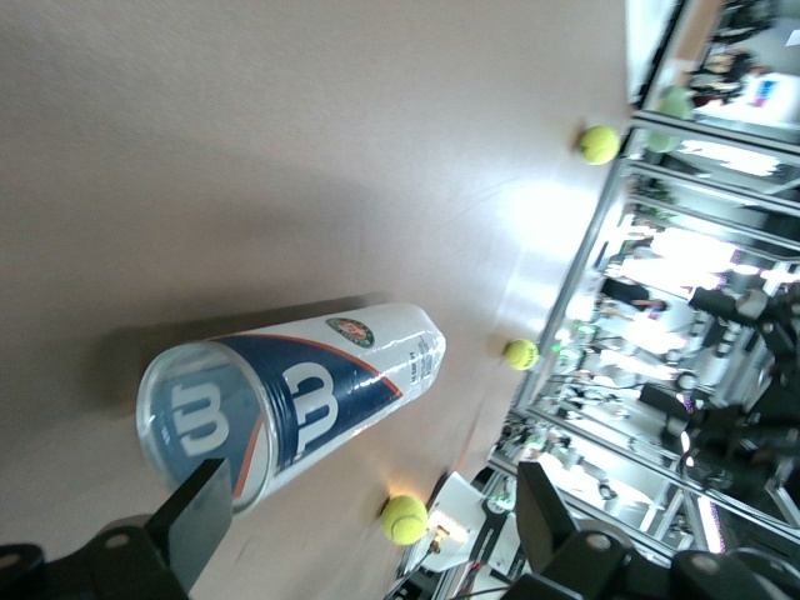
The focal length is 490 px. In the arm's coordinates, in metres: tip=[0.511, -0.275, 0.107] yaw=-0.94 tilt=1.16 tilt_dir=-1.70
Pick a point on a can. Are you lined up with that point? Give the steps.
Can: at (301, 405)
Going straight down, the gripper lands at: (234, 407)
Offset right in the picture ≈ 0.020 m
Offset up in the picture ≈ -0.015 m
Picture right, in the arm's axes = (cos(yaw), sin(yaw)) = (cos(-0.94), sin(-0.94)) = (0.590, -0.808)
Picture up, in the arm's axes = (-sin(yaw), cos(yaw)) = (0.808, 0.590)
Move = offset right × picture right + offset up × picture up = 0.020 × (0.590, -0.808) + (-0.015) × (0.808, 0.590) = (0.000, -0.025) m
Target = tip + move = (0.511, -0.275) + (0.000, -0.025) = (0.511, -0.300) m
Distance to move = √(0.000² + (-0.025)²) = 0.025 m
Lined up (within 0.02 m)? 0.025 ≥ 0.02, so no
